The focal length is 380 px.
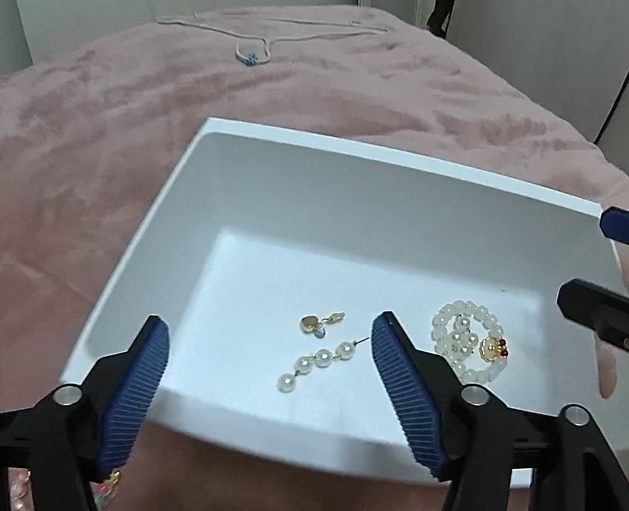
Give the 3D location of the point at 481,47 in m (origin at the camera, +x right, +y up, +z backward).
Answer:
(0.816, 0.938, -1.459)

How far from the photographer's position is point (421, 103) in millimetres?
427

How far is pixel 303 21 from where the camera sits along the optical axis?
553 mm

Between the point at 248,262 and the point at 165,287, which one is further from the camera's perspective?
the point at 248,262

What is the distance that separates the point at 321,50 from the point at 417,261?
0.361m

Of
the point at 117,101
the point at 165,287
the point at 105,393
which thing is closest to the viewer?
the point at 105,393

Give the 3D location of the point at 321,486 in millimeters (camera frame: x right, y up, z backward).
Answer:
(9, -138, -198)

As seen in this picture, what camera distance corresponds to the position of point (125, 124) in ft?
1.137

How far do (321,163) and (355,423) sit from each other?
164 millimetres

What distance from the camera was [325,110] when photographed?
38.7 centimetres

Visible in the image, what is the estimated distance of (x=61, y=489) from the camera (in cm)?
4.5

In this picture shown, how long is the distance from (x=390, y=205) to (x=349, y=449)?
16.0 cm

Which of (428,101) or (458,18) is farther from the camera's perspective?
(458,18)

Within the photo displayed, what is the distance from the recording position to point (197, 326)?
251 millimetres

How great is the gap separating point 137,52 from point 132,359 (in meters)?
0.511

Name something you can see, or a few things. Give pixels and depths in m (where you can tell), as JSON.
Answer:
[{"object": "thin white necklace", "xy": [242, 57]}, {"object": "pearl drop earring", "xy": [317, 363], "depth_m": 0.244}, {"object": "small gold earring", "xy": [319, 323], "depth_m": 0.261}, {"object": "white tray", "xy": [362, 163], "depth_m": 0.223}]

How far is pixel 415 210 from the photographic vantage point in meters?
0.243

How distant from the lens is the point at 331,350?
0.827ft
